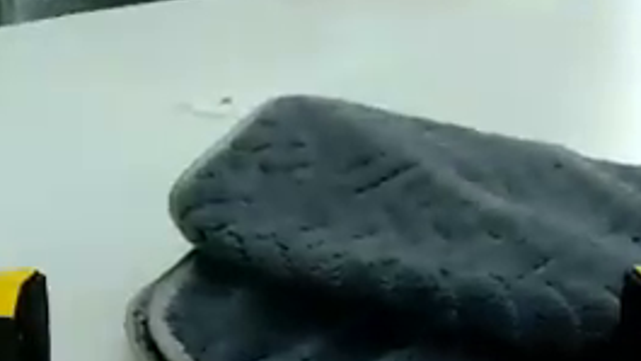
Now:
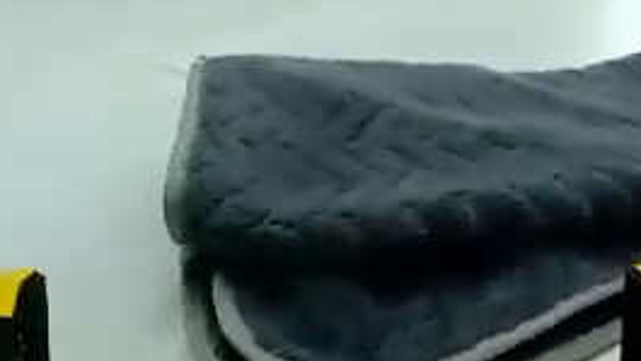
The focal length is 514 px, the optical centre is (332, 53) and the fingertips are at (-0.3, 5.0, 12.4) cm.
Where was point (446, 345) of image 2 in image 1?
out of view
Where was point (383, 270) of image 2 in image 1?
[391, 315]
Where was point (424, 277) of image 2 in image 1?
[436, 330]
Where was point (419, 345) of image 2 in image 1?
out of view
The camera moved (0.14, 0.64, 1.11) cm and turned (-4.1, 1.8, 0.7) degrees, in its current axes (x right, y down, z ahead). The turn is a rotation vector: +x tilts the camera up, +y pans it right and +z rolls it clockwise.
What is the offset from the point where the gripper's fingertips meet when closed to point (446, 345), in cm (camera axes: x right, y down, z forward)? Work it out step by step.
In image 1: out of view, so can't triangulate
Depth by eye ≈ 13.0 cm
Right of the camera ≈ 3.3 cm
Down from the camera ≈ 8.5 cm
Offset = (right, down, depth) - fingertips = (3.3, 8.5, 13.0) - (-0.3, 5.0, 12.4) = (3.6, 3.5, 0.6) cm
Between the fingers? no
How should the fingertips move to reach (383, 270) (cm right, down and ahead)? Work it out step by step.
In image 1: (391, 315)
Lens distortion: too large to triangulate
Depth by eye ≈ 14.8 cm
Right of the camera ≈ 1.6 cm
Down from the camera ≈ 6.7 cm
Offset = (right, down, depth) - fingertips = (1.6, 6.7, 14.8) - (-0.3, 5.0, 12.4) = (1.9, 1.7, 2.4) cm
Between the fingers? no
